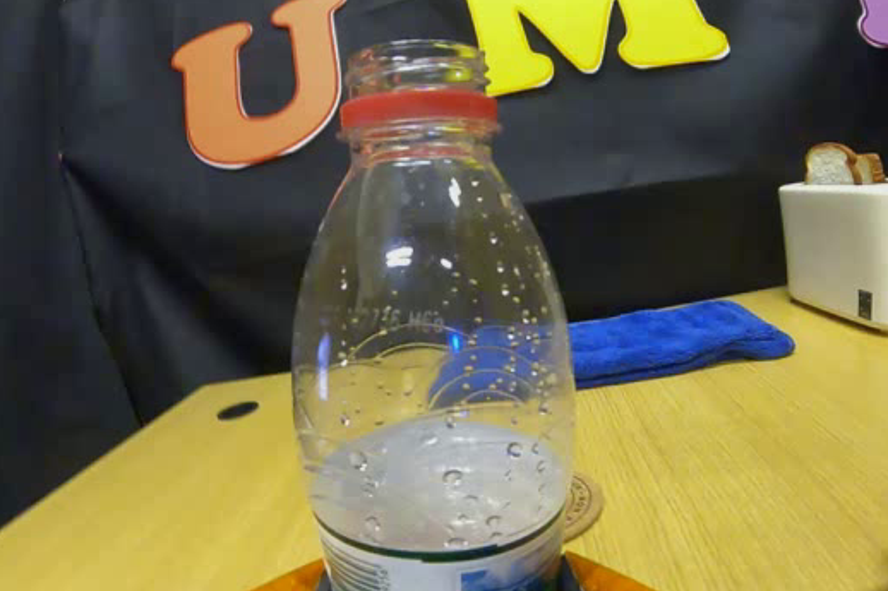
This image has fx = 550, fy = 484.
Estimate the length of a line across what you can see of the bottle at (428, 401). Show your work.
True size ~ 5.4 cm
Edges: (294, 401), (573, 401)
Size in the image = 573 - 294 = 279 px
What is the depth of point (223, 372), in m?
0.760
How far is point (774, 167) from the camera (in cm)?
55.6
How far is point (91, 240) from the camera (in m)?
0.702
